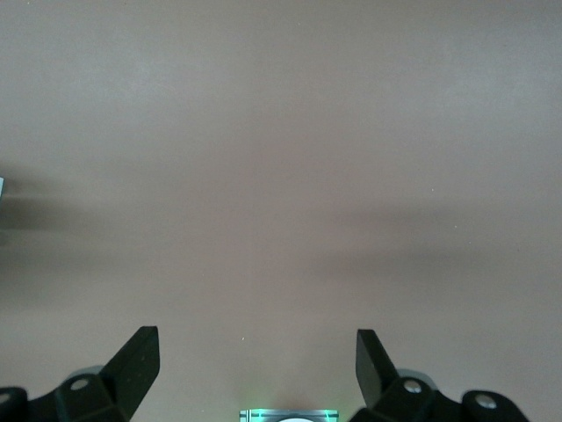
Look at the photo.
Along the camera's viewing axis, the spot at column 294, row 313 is 0.609 m out.
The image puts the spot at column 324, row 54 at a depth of 0.513 m.
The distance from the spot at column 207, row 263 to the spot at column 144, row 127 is 0.243 m.
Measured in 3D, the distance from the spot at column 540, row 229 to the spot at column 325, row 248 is 0.375 m.
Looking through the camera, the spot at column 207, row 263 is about 0.584 m away.
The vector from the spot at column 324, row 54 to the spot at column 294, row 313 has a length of 0.433 m.
